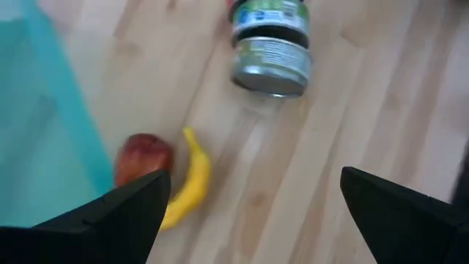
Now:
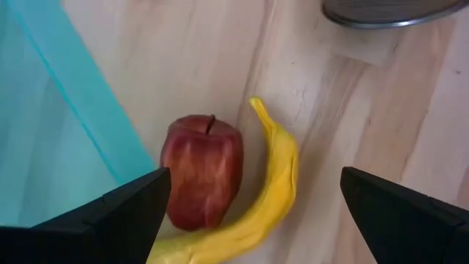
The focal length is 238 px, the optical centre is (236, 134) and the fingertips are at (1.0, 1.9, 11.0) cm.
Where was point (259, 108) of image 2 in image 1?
[189, 134]
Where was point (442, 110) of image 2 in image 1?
[303, 151]
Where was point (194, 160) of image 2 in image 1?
[139, 162]
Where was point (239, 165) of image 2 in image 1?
[169, 169]
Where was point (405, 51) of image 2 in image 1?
[283, 112]
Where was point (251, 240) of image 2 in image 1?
[170, 219]
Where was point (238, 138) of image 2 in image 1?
[169, 152]
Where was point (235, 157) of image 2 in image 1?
[165, 164]
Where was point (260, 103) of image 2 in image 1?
[190, 131]
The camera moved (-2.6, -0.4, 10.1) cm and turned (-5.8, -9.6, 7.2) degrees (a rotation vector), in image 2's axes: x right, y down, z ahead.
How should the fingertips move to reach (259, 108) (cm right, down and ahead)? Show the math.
Same point in image 1: (189, 134)
Lens distortion: small
Corrected for the turn = (189, 134) rotated by (5.8, 9.6, -7.2) degrees = (228, 113)
Shift in x = 228 - 259 = -31 px
Pixels from centre = 228 - 236 = -8 px
Depth = (focal length · move right - pixels from centre · move ahead) / shift = (238 · (-2.6) - (-8) · 10.1) / (-31) = (-618.8 - (-80.8)) / (-31) = -538 / (-31) = 17.4 cm
Right of the camera = (x - centre x) · depth / focal length = (259 - 236) · 17.4 / 238 = 1.7 cm
Down from the camera = (y - centre y) · depth / focal length = (108 - 134) · 17.4 / 238 = -1.9 cm
Offset = (right, down, depth) - fingertips = (1.7, -1.9, 17.4) - (1.0, 1.9, 11.0) = (0.7, -3.8, 6.4) cm
Between the fingers? no
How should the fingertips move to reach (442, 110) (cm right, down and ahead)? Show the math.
Same point in image 1: (303, 151)
Lens distortion: small
Corrected for the turn = (303, 151) rotated by (5.8, 9.6, -7.2) degrees = (349, 115)
Shift in x = 349 - 442 = -93 px
Pixels from centre = 349 - 236 = 113 px
Depth = (focal length · move right - pixels from centre · move ahead) / shift = (238 · (-2.6) - 113 · 10.1) / (-93) = (-618.8 - 1141.3) / (-93) = -1760.1 / (-93) = 18.9 cm
Right of the camera ≈ 16.6 cm
Down from the camera ≈ -1.9 cm
Offset = (right, down, depth) - fingertips = (16.6, -1.9, 18.9) - (1.0, 1.9, 11.0) = (15.6, -3.8, 7.9) cm
Between the fingers? no
